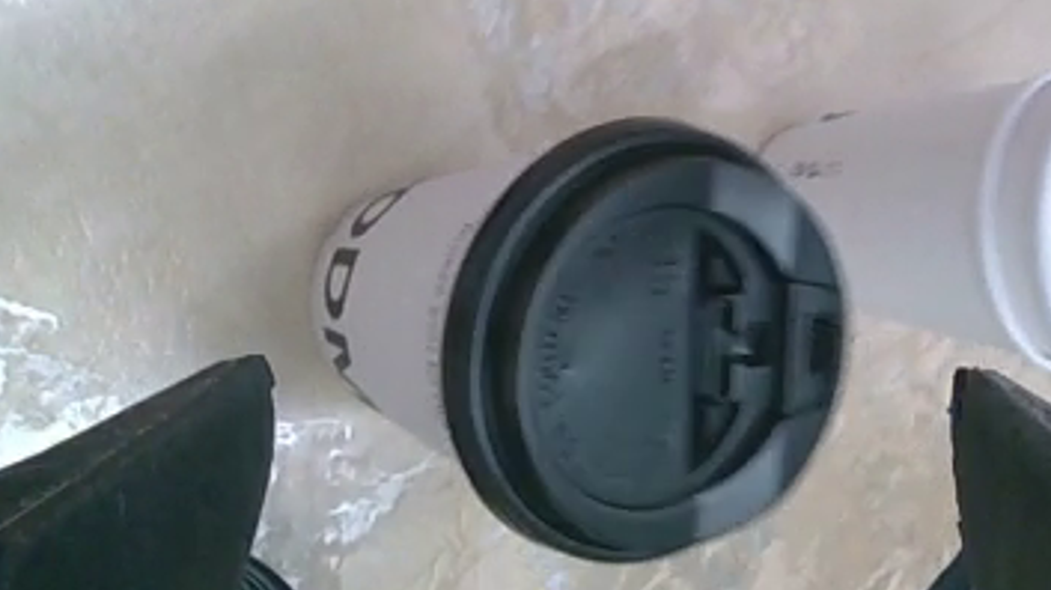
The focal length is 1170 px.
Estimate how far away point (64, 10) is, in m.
0.268
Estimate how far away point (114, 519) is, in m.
0.104
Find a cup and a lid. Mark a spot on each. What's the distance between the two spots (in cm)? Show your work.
Cup: at (1040, 216), depth ≈ 29.8 cm
Lid: at (641, 353), depth ≈ 22.3 cm
Gap across the image ≈ 10.4 cm
Depth gap = 29.8 - 22.3 = 7.5 cm
Distance = sqrt(gap across the image^2 + depth gap^2) = sqrt(10.4^2 + 7.5^2) = 12.8 cm
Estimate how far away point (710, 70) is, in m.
0.389
